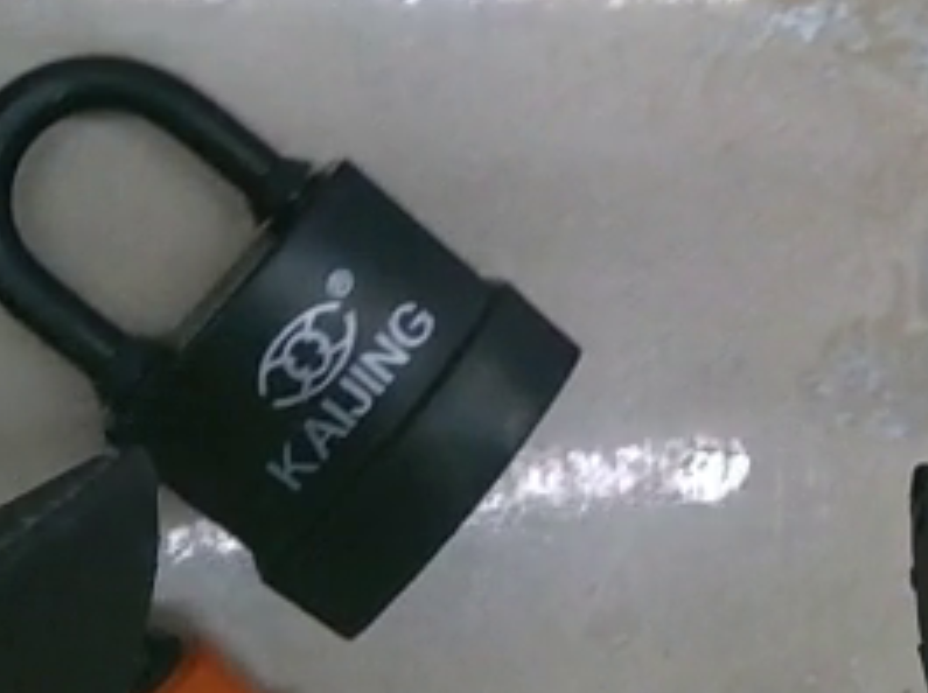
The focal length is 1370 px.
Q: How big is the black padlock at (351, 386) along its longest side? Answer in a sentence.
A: The estimated length of the black padlock at (351, 386) is 88 millimeters.
